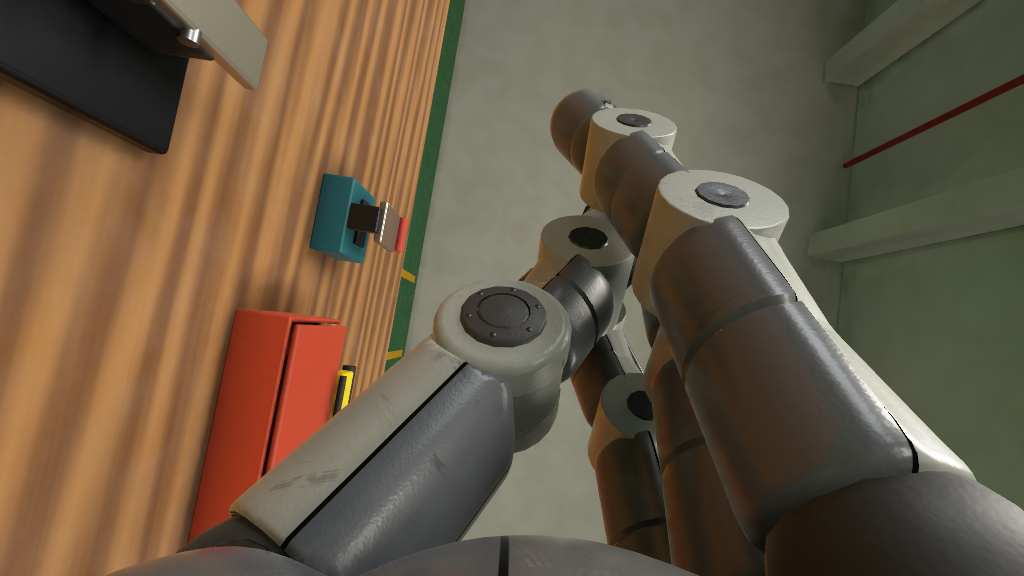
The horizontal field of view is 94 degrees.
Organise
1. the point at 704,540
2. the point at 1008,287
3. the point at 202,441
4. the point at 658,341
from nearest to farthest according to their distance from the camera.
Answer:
the point at 704,540, the point at 658,341, the point at 202,441, the point at 1008,287

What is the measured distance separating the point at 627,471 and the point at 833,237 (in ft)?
18.502

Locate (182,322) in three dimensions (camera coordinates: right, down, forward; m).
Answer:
(-0.244, 0.026, 0.352)

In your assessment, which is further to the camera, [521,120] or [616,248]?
[521,120]

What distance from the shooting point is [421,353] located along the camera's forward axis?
9.0 cm

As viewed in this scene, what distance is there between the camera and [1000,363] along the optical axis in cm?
335.9

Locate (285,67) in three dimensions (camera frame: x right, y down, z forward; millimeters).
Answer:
(-208, -203, 438)

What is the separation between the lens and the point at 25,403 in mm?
244

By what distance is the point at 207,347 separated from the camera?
38.7 cm

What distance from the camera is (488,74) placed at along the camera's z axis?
17.424ft

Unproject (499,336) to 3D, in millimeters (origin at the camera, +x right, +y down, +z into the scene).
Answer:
(-2, 9, 92)

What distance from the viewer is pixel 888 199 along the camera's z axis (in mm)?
4631

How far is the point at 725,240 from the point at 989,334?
4844 mm

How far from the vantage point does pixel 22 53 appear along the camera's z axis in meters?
0.204

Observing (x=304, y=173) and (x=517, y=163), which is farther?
(x=517, y=163)

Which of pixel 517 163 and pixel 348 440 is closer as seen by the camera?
pixel 348 440

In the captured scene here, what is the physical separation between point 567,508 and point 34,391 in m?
5.213

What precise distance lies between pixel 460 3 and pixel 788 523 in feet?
19.602

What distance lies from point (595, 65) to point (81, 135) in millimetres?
5747

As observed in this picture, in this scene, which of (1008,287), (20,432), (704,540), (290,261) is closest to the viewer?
(704,540)

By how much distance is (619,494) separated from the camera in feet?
0.358

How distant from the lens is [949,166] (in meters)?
4.013

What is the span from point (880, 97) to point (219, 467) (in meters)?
6.474
